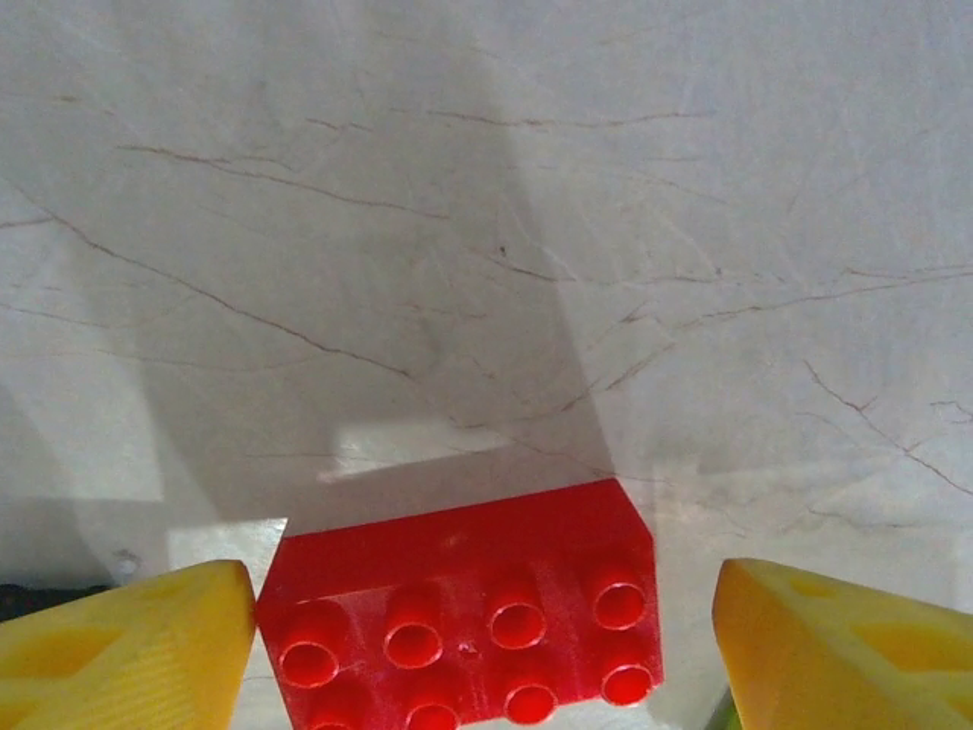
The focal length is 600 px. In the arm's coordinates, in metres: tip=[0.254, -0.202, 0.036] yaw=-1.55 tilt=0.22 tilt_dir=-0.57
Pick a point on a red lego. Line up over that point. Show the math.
Red lego: pixel (511, 609)
Going straight down, the gripper lands at: (482, 592)
Error right in the image ≈ 0.005 m
Error up in the image ≈ -0.002 m
Image right, in the arm's axes = (cos(yaw), sin(yaw)) = (cos(-1.55), sin(-1.55)) = (0.021, -1.000)
Image up, in the arm's axes = (-sin(yaw), cos(yaw)) = (1.000, 0.021)
Move = error right × image right + error up × image up = 0.005 × (0.021, -1.000) + (-0.002) × (1.000, 0.021) = (-0.002, -0.005) m
New position = tip + move = (0.254, -0.202) + (-0.002, -0.005) = (0.252, -0.207) m
Distance to move = √((-0.002)² + (-0.005)²) = 0.005 m
Already lined up (within 0.02 m)? 0.005 < 0.02, so yes
